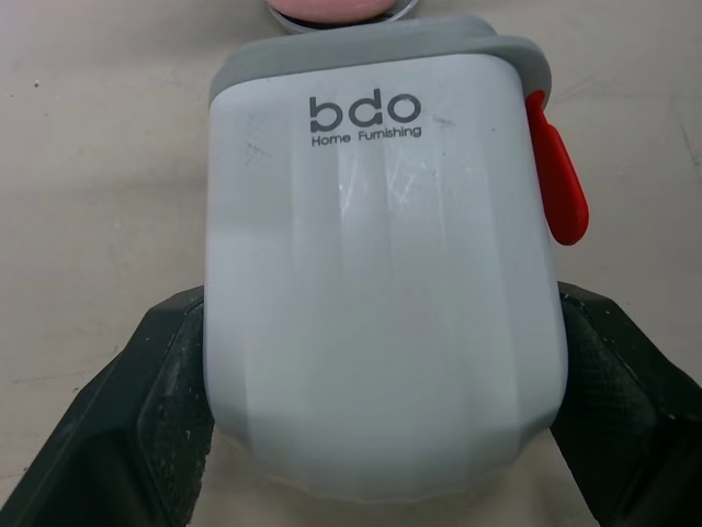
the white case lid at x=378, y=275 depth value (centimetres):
6.7
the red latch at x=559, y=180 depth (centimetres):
8.5
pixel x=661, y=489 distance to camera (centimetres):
5.8
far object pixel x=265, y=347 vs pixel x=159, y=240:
pixel x=159, y=240
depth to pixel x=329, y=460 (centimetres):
6.1
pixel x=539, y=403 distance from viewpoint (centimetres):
6.2
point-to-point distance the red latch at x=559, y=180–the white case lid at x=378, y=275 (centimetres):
4.5
